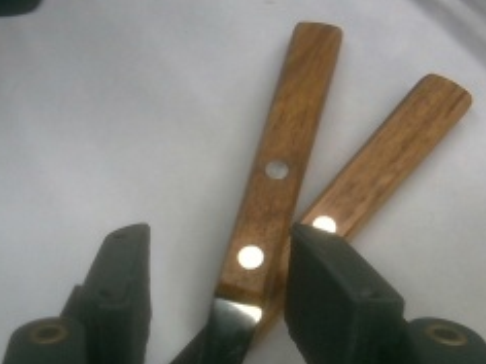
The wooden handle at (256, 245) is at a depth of 11 cm.
